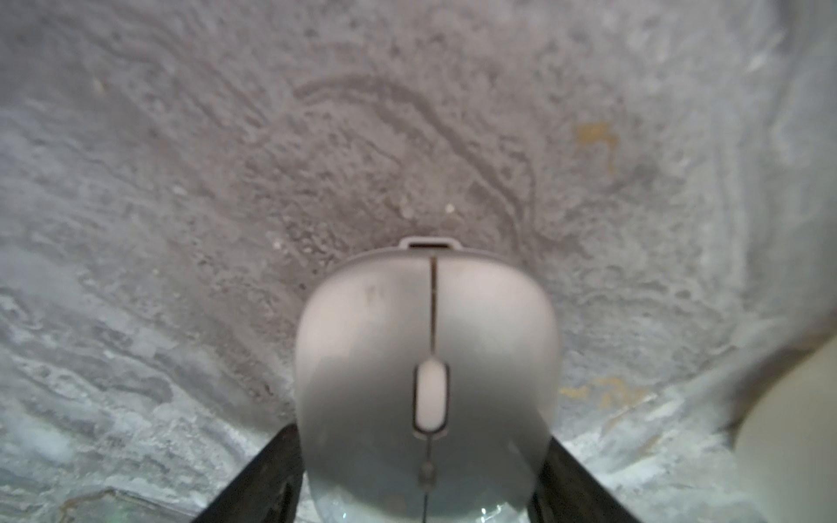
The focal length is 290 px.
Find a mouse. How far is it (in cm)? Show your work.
Pixel: (428, 349)
Opposite edges: (294, 379), (558, 379)
Span in pixels = 558 - 294 = 264 px
Physical span ≈ 5.2 cm
Distance = focal length · physical span / span in pixels = 290 · 5.2 / 264 = 5.7 cm
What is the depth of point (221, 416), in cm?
8.9
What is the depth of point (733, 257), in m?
0.066
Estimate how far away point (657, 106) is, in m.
0.052
